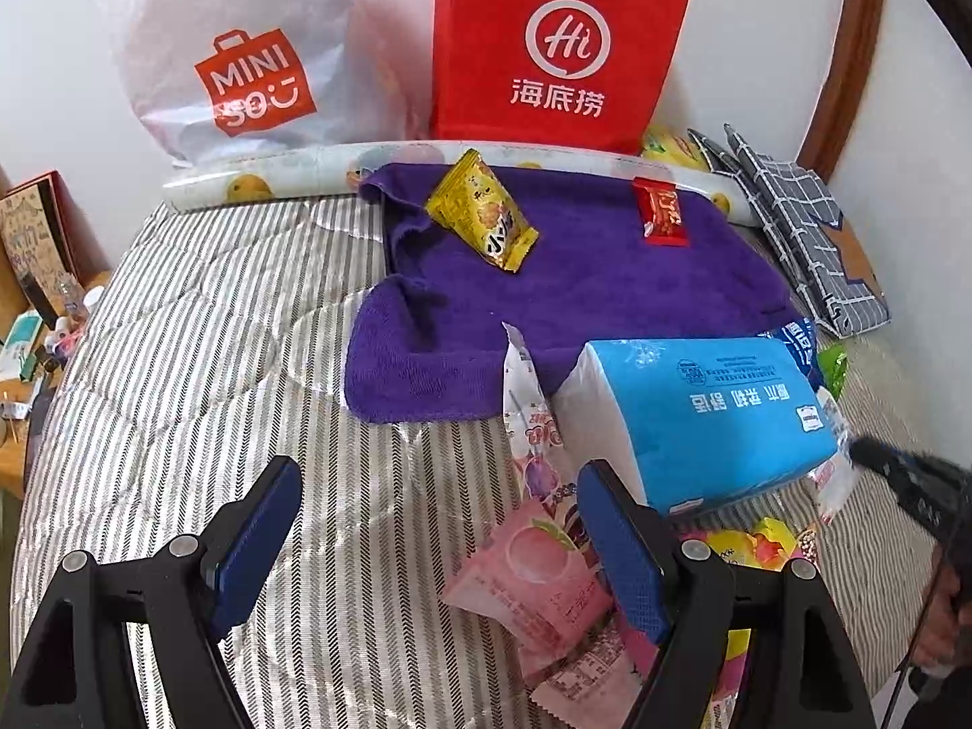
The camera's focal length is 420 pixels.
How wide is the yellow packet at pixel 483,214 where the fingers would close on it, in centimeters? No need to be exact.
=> 5 cm.
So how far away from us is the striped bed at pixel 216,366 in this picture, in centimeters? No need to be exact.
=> 22 cm.
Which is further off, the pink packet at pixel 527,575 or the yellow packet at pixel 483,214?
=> The yellow packet.
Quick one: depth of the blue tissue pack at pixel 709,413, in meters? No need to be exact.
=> 0.16 m.
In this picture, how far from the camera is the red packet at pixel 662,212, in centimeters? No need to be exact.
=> 33 cm.
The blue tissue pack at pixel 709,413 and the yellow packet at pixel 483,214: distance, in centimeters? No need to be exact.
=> 19 cm.
